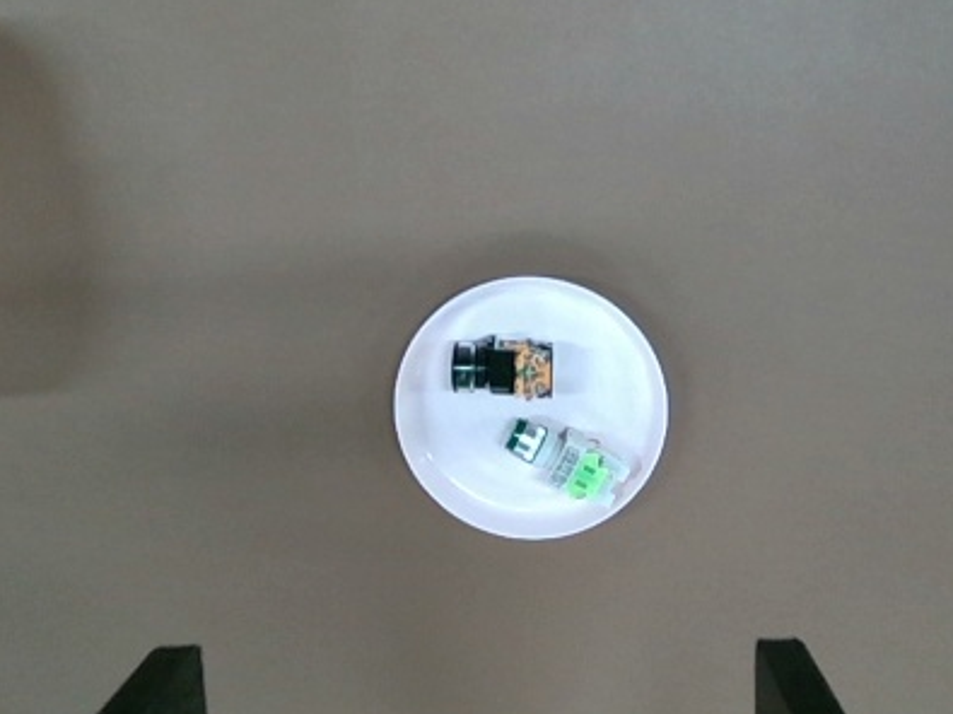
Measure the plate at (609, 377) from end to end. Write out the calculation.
Physical span ≈ 18.2 cm
Endpoints: (396, 408), (667, 408)
Apparent span = 667 - 396 = 271 px
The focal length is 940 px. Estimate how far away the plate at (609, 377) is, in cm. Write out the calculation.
Depth = focal length × physical span / apparent span = 940 × 18.2 / 271 = 63.1 cm
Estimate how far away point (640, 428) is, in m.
0.634
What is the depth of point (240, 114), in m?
0.614
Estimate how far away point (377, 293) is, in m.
0.633
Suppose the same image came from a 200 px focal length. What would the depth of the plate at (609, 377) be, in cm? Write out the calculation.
Depth = focal length × physical span / apparent span = 200 × 18.2 / 271 = 13.4 cm
